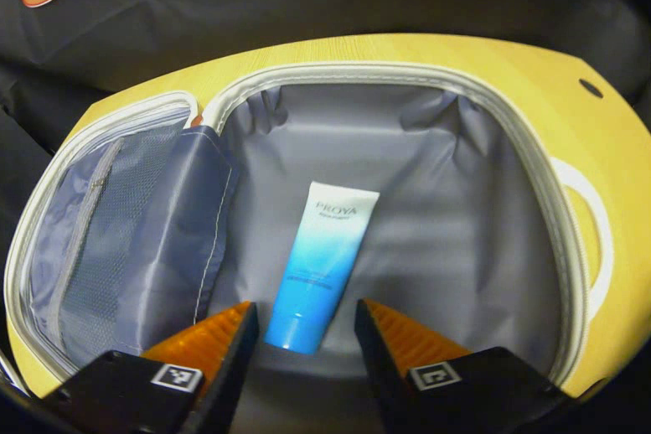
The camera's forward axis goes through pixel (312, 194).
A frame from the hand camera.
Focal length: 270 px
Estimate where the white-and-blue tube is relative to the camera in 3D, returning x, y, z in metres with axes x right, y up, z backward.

(0.006, -0.044, -0.145)

